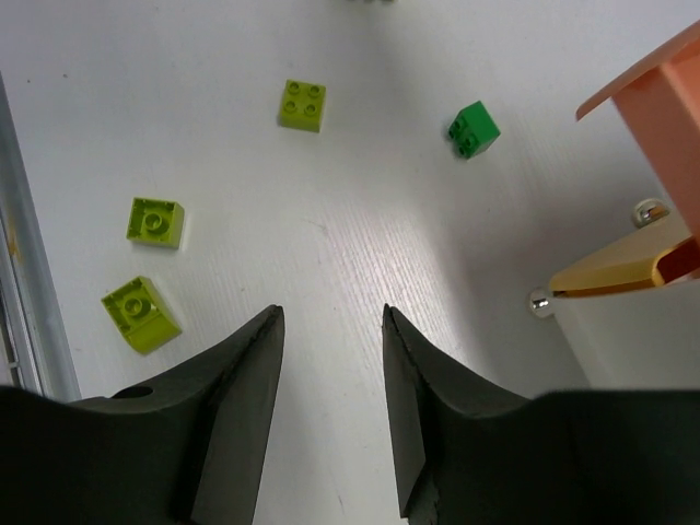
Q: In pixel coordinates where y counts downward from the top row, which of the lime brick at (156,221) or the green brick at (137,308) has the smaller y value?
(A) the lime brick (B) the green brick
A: (A)
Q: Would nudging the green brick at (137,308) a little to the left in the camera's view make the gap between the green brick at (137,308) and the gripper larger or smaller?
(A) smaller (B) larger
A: (B)
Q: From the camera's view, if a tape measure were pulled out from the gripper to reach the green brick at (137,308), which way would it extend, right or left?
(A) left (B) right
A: (A)
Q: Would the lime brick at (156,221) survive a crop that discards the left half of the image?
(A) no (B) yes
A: (A)
